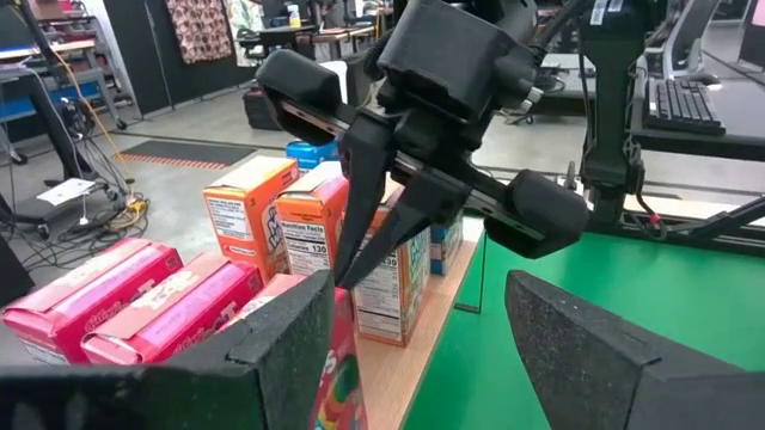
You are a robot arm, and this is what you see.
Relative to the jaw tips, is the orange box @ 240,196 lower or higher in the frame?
Higher.
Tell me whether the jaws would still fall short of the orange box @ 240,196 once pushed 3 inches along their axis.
Yes.
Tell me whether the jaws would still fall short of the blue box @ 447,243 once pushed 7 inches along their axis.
Yes.
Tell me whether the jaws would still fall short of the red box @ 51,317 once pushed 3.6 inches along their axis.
No.
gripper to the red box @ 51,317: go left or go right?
Left.
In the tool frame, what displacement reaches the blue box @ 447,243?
Right by 4.7 centimetres, down by 9.1 centimetres, forward by 23.9 centimetres.
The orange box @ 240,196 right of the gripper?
No.
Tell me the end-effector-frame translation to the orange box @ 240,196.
Left by 11.9 centimetres, down by 2.7 centimetres, forward by 18.0 centimetres.
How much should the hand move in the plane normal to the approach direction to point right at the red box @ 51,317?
Left by 16.7 centimetres, down by 5.0 centimetres.
